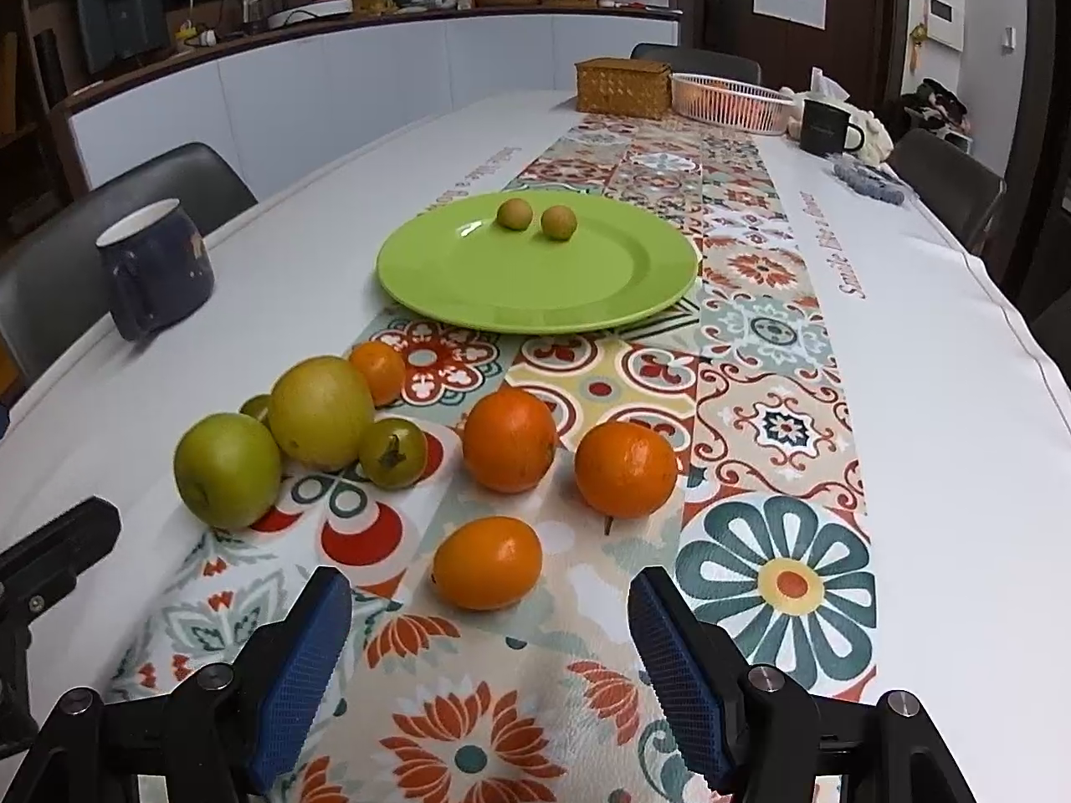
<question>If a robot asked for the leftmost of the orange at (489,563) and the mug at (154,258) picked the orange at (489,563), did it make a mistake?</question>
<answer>Yes</answer>
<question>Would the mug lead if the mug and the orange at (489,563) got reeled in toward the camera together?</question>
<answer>No</answer>
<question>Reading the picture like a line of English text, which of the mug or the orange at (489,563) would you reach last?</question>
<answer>The orange</answer>
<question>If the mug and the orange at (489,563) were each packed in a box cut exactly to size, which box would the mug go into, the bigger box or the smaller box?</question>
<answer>The bigger box</answer>
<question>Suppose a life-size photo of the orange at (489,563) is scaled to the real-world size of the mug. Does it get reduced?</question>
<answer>No</answer>
